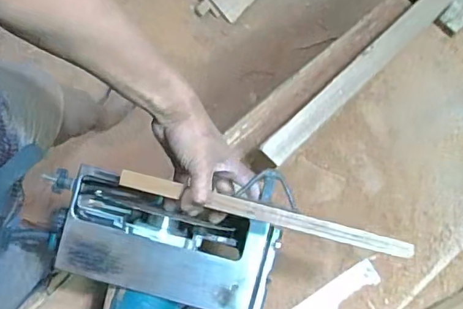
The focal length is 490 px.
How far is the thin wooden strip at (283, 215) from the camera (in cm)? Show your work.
Edges: (119, 176), (413, 254)
True size ≈ 32.4 cm
Size in pixels = sqrt((413 - 119)^2 + (254 - 176)^2) = 304 px
Depth = focal length * true size / size in pixels = 490 * 32.4 / 304 = 52.2 cm
